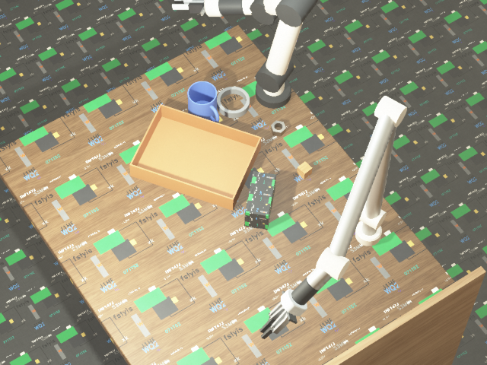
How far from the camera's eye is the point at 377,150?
315.1cm

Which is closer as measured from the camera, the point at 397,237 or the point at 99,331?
the point at 397,237

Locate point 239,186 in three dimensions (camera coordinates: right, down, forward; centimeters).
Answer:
(-1.2, 1.2, 373.3)

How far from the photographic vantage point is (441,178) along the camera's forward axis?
462.7 cm

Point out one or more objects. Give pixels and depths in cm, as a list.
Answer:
- nut [278,131]: 387.3 cm
- bin [195,157]: 384.3 cm

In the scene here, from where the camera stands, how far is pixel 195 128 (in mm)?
3893

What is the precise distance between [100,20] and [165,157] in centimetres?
126.7

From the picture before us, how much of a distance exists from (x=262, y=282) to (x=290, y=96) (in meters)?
0.605

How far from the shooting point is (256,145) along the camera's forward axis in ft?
12.474

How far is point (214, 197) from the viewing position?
3.732 m

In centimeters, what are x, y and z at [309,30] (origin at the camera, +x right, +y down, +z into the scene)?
(24.0, -55.4, 495.0)

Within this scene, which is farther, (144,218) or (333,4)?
(333,4)

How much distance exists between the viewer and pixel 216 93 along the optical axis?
384.7 centimetres

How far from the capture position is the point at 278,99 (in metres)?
3.915

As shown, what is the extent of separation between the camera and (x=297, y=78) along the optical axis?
4.835m

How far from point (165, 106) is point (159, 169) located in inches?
7.47

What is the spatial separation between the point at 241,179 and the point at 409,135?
1.144m

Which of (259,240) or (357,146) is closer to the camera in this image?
(259,240)
